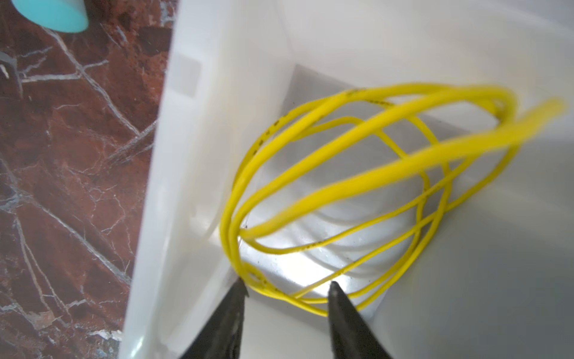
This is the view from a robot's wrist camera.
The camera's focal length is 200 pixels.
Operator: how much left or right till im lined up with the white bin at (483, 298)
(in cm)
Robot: Right 7.3 cm
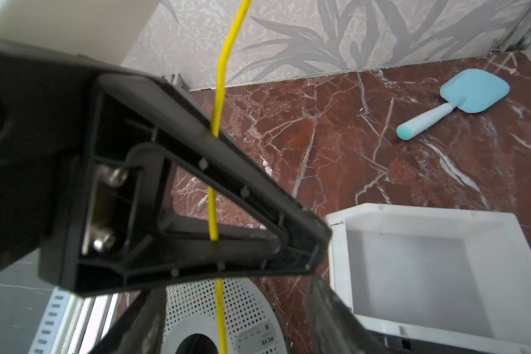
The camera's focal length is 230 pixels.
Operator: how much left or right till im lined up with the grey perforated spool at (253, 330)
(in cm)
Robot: Right 2.5 cm
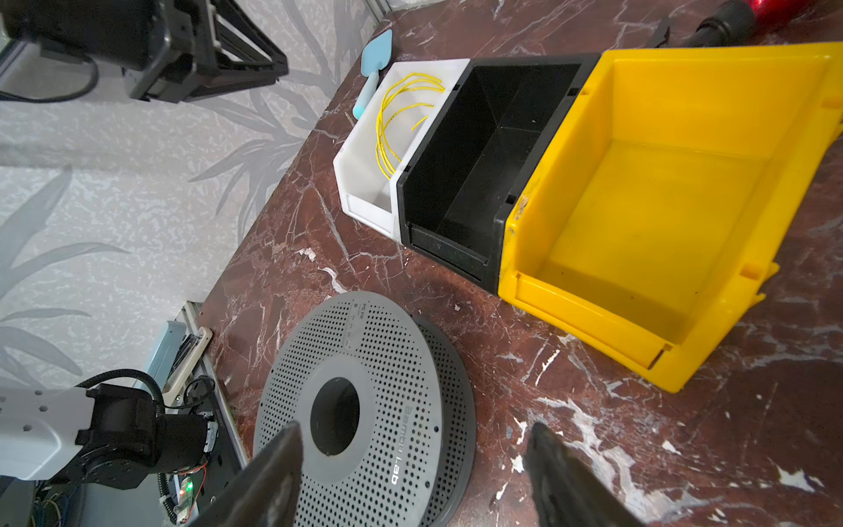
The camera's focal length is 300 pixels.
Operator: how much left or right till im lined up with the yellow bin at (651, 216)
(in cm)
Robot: Right 18.8 cm
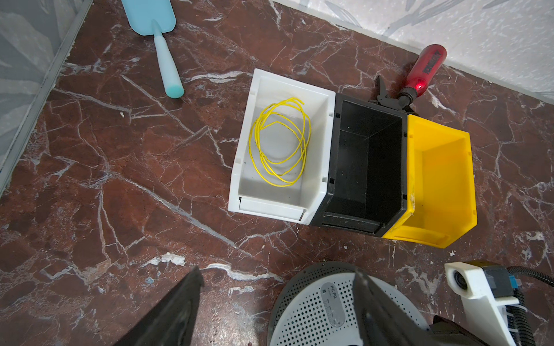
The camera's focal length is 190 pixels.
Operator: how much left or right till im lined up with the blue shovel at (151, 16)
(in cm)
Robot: Left 19.9 cm
